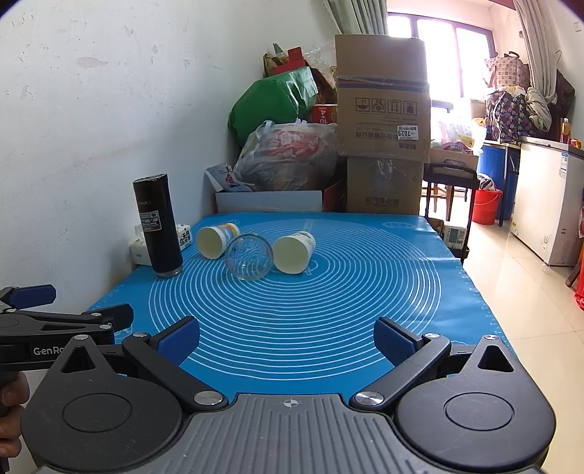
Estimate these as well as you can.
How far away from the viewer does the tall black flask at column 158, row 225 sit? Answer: Roughly 44 cm
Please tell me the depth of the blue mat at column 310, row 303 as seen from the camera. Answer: Roughly 40 cm
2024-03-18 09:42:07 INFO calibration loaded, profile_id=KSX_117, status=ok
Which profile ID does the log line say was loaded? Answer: The log line gives the profile ID as KSX_117.
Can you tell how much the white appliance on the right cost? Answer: No, I can't tell its price from the picture.
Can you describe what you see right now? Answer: I see a blue striped surface with a tall black cylinder and a few rolls or cup-like objects on it, black gripper parts in front, and cardboard boxes and bags piled up behind, in a room with a tiled floor.
